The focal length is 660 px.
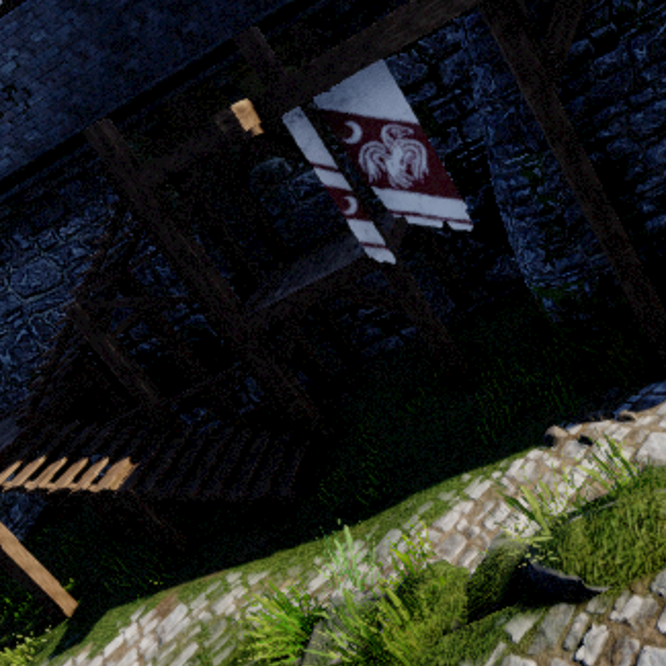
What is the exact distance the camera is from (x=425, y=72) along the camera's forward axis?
12862 millimetres

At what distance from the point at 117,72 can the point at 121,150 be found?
3507mm

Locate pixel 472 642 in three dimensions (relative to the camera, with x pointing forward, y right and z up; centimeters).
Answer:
(553, 116, -239)

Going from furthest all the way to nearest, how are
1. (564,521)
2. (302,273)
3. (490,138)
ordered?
(302,273), (490,138), (564,521)

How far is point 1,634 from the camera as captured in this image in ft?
49.1

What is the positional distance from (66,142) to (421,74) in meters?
7.65

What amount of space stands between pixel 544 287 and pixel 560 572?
652 centimetres

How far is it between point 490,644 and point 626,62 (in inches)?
319

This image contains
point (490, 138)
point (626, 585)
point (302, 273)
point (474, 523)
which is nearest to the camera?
point (626, 585)

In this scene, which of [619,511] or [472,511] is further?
[472,511]

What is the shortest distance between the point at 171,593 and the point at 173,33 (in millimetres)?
10175

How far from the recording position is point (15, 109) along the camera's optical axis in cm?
1470

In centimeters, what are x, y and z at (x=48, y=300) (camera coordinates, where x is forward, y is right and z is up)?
(1746, -660, 101)

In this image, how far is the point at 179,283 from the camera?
54.2 feet

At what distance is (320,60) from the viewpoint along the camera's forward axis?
8072mm

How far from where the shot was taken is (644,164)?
9398mm

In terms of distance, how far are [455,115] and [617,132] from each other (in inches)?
177

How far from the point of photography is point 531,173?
977 cm

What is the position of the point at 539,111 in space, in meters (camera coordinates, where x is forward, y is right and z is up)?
(7.67, 2.61, 2.81)

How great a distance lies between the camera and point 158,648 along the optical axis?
36.5ft

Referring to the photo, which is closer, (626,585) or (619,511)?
(626,585)

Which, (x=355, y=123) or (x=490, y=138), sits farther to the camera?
(x=490, y=138)

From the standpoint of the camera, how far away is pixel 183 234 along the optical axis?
11.9 m
